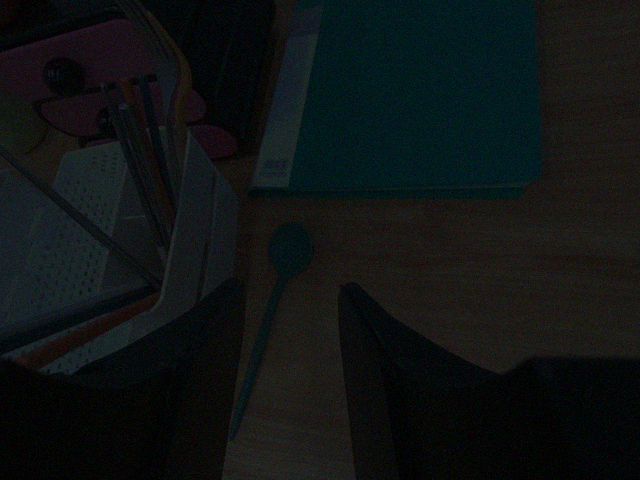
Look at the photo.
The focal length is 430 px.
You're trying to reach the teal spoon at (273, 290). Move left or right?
Left.
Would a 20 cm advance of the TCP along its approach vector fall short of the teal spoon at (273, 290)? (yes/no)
No.
